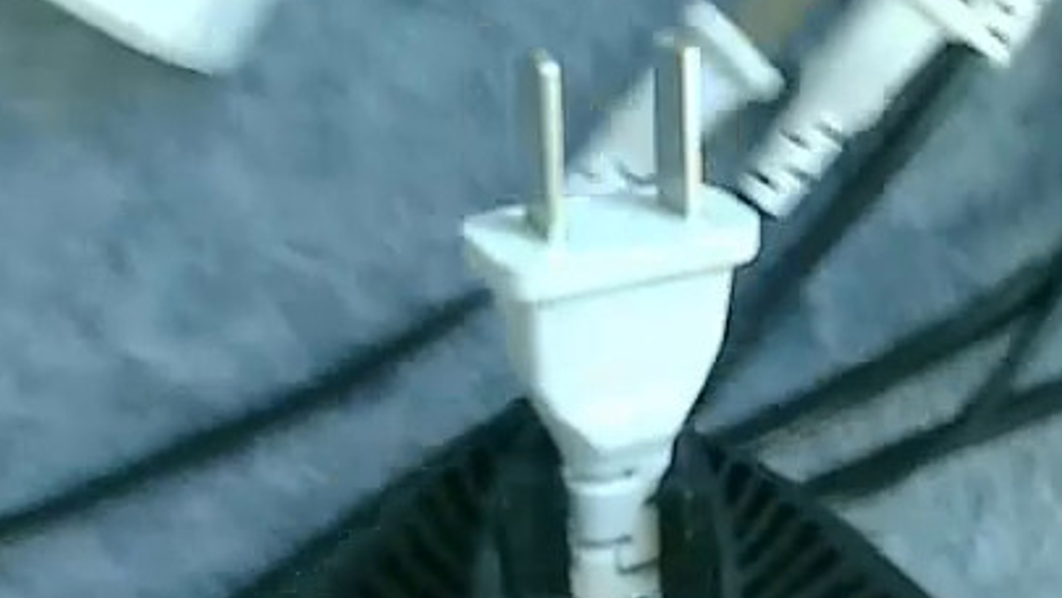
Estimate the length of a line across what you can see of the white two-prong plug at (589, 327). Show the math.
Actual size ≈ 2.3 cm
Endpoints: (509, 352), (730, 284)
Size in the image = √((730 − 509)² + (352 − 284)²) = 231 px
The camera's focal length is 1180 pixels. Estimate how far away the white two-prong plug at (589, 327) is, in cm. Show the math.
Depth = focal length × actual size / size in the image = 1180 × 2.3 / 231 = 11.7 cm
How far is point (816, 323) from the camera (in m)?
0.179
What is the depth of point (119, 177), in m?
0.169
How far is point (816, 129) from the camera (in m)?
0.166
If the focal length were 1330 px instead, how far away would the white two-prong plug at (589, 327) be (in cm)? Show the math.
Depth = focal length × actual size / size in the image = 1330 × 2.3 / 231 = 13.2 cm
